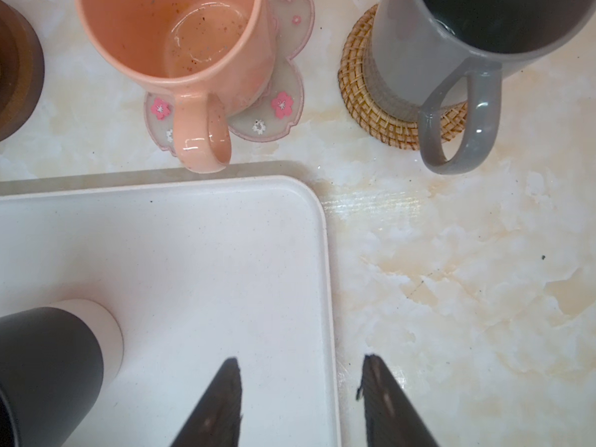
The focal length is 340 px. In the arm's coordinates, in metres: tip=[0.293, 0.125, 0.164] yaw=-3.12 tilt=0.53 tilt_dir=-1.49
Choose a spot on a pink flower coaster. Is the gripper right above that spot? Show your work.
Pink flower coaster: pixel (284, 102)
Going straight down, the gripper lands at: (303, 273)
Error right in the picture ~ -0.013 m
Error up in the picture ~ 0.117 m
Picture right, in the arm's axes = (cos(yaw), sin(yaw)) = (cos(-3.12), sin(-3.12)) = (-1.000, -0.022)
Picture up, in the arm's axes = (-sin(yaw), cos(yaw)) = (0.022, -1.000)
Move = error right * picture right + error up * picture up = -0.013 * (-1.000, -0.022) + 0.117 * (0.022, -1.000) = (0.016, -0.117) m
Goal = tip + move = (0.293, 0.125) + (0.016, -0.117) = (0.309, 0.008) m
Length of the move = sqrt(0.016**2 + (-0.117)**2) = 0.118 m
Lined up (within 0.02 m)? 0.118 >= 0.02, so no
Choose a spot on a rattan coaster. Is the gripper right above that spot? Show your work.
Rattan coaster: pixel (361, 92)
Going straight down, the gripper lands at: (303, 273)
Error right in the picture ~ 0.043 m
Error up in the picture ~ 0.123 m
Picture right, in the arm's axes = (cos(yaw), sin(yaw)) = (cos(-3.12), sin(-3.12)) = (-1.000, -0.022)
Picture up, in the arm's axes = (-sin(yaw), cos(yaw)) = (0.022, -1.000)
Move = error right * picture right + error up * picture up = 0.043 * (-1.000, -0.022) + 0.123 * (0.022, -1.000) = (-0.040, -0.124) m
Goal = tip + move = (0.293, 0.125) + (-0.040, -0.124) = (0.253, 0.001) m
Length of the move = sqrt((-0.040)**2 + (-0.124)**2) = 0.130 m
Lined up (within 0.02 m)? 0.130 >= 0.02, so no
